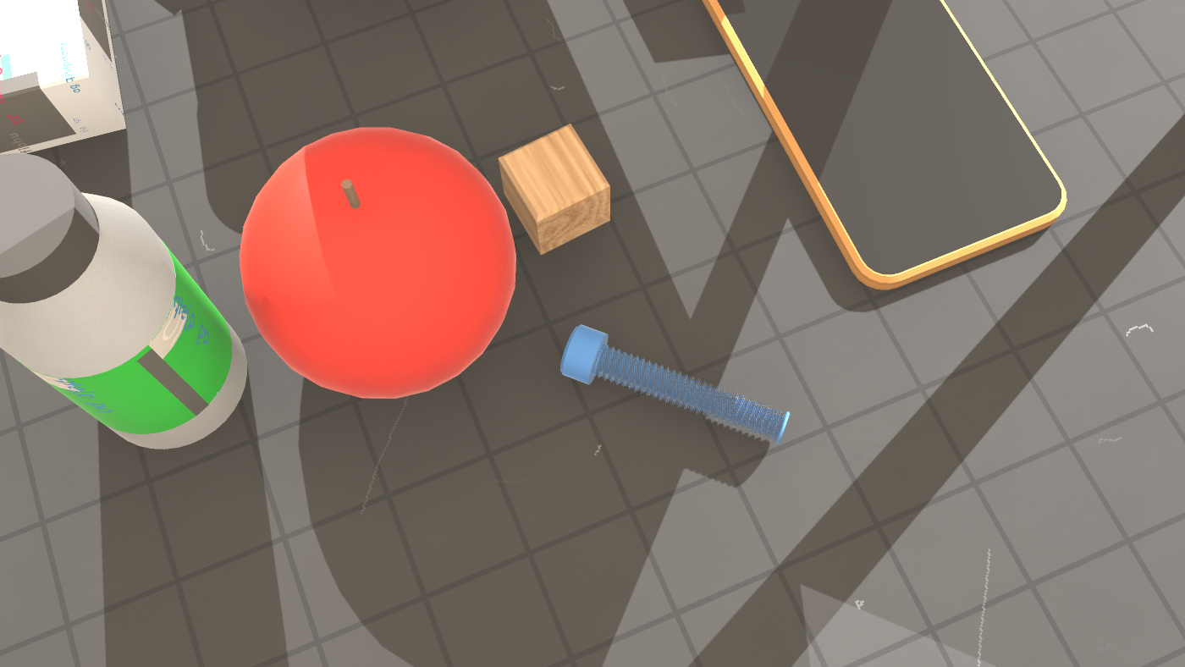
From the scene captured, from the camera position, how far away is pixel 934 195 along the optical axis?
0.350 meters

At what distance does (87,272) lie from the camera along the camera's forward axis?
25.6 centimetres

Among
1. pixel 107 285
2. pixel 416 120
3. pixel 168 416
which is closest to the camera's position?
pixel 107 285

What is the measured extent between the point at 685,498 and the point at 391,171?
12.1 centimetres

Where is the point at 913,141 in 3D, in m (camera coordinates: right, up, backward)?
(0.099, 0.059, -0.357)

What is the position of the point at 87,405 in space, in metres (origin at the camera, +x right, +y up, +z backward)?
(-0.130, -0.019, -0.297)

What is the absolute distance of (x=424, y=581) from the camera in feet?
1.040

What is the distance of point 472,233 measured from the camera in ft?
0.959

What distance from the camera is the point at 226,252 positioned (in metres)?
0.355

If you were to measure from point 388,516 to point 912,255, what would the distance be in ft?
0.559

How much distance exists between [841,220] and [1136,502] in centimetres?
11.4

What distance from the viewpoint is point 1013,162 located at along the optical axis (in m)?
0.354

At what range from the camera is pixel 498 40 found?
1.256 ft

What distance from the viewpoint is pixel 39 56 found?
34.7 centimetres

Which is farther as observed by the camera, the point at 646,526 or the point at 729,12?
the point at 729,12

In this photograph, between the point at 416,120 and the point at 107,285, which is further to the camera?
the point at 416,120
